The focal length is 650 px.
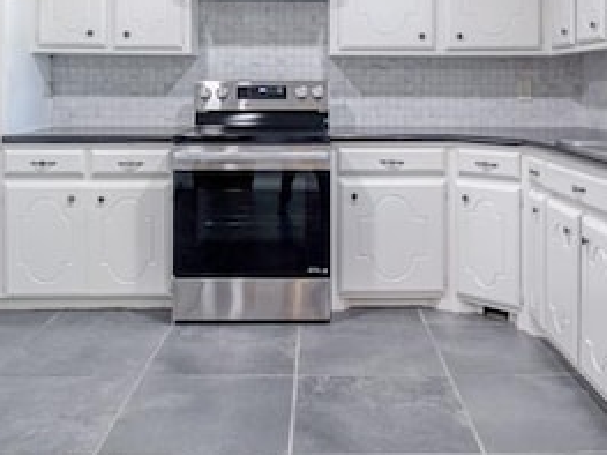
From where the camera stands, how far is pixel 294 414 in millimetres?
2417

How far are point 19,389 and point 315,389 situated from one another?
111cm

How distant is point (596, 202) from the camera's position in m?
2.23

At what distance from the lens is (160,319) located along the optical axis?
133 inches

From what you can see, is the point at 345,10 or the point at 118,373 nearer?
the point at 118,373

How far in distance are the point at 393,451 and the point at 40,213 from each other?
213 cm

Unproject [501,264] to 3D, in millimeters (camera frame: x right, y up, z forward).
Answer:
(958, -154, 3157)

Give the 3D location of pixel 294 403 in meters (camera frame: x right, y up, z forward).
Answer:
(-0.03, -0.60, 2.50)

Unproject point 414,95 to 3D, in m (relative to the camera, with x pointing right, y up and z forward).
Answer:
(0.66, 0.79, 3.73)

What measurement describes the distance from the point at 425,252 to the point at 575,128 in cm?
117

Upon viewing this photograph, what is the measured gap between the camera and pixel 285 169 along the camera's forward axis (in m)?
3.14

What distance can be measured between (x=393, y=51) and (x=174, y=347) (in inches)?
73.4

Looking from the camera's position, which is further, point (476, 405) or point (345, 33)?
point (345, 33)

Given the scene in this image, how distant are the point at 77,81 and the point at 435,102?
2118 mm

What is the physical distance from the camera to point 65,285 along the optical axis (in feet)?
11.3

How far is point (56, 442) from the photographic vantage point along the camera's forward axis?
7.44 ft

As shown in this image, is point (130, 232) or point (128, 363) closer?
point (128, 363)

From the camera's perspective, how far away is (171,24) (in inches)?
135

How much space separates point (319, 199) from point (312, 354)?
719mm

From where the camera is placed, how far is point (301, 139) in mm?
3189

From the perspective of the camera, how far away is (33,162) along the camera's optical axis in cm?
329
